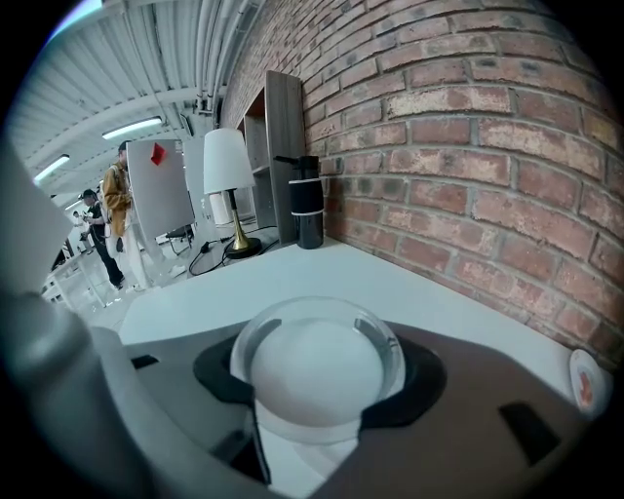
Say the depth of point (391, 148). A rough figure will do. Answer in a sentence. It's about 250 millimetres away.
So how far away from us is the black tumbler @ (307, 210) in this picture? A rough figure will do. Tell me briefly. 372 millimetres or so.
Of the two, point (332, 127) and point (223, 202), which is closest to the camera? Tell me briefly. Point (332, 127), by the look of it.
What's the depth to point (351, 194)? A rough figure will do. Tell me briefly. Approximately 376 millimetres.
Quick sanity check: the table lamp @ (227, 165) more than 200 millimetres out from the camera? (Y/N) Y
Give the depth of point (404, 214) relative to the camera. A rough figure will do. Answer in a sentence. I'd say 278 millimetres.
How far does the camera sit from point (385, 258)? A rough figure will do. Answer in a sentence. That's 346 millimetres.
